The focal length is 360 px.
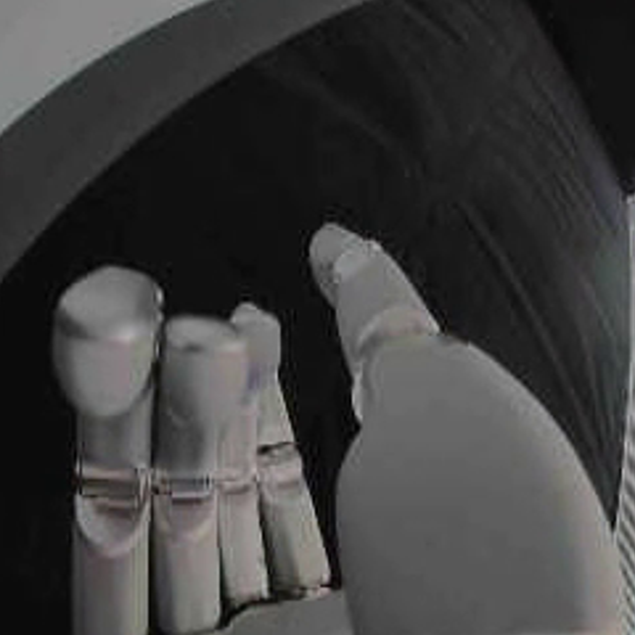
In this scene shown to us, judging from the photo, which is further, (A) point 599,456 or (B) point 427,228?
(A) point 599,456

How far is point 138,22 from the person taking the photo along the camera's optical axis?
0.18 m

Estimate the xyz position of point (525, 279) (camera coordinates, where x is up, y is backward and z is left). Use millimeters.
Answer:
(127, -1118, -714)

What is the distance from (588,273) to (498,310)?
2.875 ft

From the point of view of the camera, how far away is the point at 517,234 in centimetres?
114.5

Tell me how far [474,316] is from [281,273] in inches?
22.68

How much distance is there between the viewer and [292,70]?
807 millimetres

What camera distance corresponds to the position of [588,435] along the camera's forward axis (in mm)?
1193

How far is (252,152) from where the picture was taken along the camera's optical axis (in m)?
0.71

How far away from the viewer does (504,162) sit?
1200mm

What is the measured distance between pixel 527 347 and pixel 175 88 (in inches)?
45.17

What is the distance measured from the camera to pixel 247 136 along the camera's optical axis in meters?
0.71

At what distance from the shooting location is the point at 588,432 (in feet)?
3.93

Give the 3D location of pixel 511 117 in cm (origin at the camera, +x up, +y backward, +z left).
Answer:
(70.6, -132.0, -80.5)

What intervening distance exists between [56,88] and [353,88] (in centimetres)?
86.5

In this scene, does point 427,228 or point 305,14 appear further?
point 427,228

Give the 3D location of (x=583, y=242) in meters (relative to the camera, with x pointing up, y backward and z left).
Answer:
(0.345, -1.466, -1.293)

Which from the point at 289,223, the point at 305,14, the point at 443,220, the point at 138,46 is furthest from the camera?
the point at 443,220

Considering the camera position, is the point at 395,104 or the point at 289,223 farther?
the point at 395,104

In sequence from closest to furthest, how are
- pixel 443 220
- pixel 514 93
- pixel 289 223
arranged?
pixel 289 223 → pixel 443 220 → pixel 514 93

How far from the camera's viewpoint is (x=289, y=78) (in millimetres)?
797

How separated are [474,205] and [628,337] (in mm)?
1507

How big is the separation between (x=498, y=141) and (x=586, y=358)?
0.82 metres
